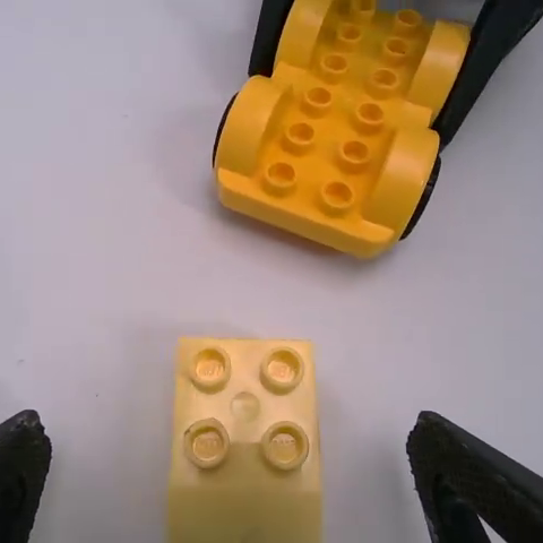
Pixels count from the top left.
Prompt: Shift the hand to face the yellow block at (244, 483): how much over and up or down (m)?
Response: Right 0.004 m / down 0.006 m.

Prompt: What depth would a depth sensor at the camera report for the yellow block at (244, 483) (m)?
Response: ~0.091 m.

